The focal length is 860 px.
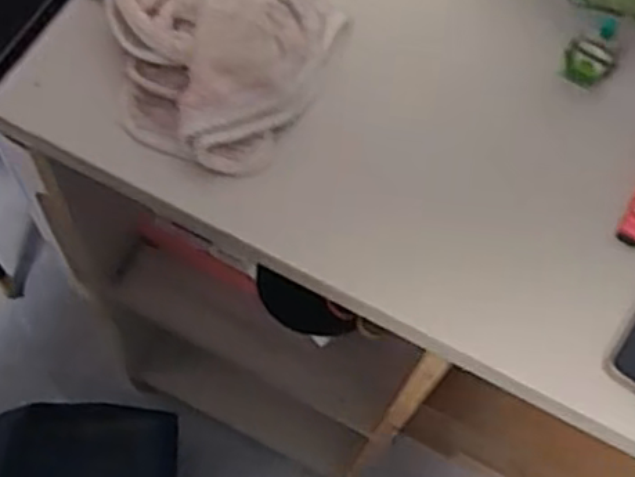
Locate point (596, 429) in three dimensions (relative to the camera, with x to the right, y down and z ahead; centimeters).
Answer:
(17.8, 12.2, 54.2)

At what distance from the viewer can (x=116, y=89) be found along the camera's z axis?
599 mm

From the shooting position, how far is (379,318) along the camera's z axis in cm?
56.4

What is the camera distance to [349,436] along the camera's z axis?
35.21 inches

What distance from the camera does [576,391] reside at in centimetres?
53.6

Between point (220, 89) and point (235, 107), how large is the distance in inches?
0.67

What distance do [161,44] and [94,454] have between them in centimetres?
62.9

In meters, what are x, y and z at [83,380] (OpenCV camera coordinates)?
(-0.372, 0.228, 1.377)

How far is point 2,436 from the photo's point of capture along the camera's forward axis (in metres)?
1.019

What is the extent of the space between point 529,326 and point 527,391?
0.042 meters

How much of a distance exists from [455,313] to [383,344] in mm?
288

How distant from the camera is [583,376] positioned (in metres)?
0.539

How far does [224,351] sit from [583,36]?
1.595 feet

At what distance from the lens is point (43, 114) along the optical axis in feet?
1.953

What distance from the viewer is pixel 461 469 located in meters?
1.222

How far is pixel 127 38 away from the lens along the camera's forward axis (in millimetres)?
593

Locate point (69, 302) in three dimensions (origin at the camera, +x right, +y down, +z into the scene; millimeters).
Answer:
(-398, 104, 1395)

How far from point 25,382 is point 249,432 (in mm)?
427
